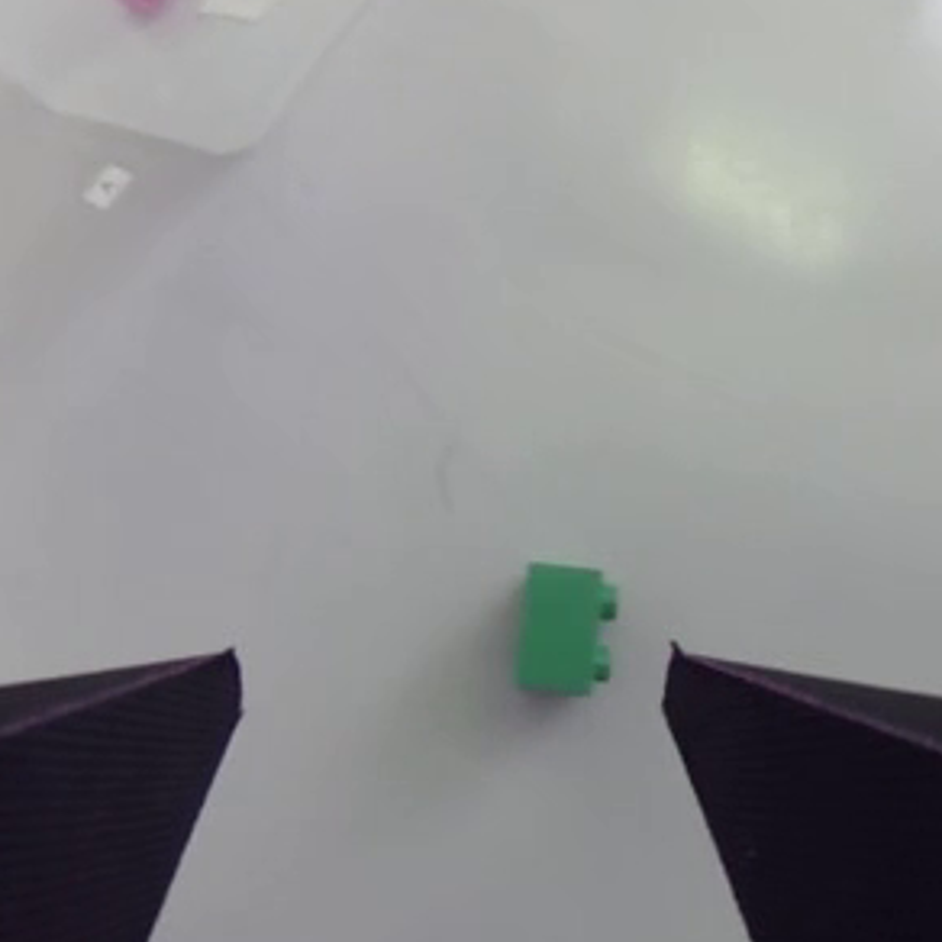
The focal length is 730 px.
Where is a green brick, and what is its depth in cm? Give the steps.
Position in the image: (566, 630)
Opposite edges: (561, 693), (572, 565)
Apparent span = √((572 - 561)² + (693 - 565)²) = 128 px
Real span ≈ 3.2 cm
Depth = focal length × real span / apparent span = 730 × 3.2 / 128 = 18.2 cm
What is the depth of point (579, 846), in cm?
19.4
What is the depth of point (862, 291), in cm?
21.2
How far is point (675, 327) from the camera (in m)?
0.219
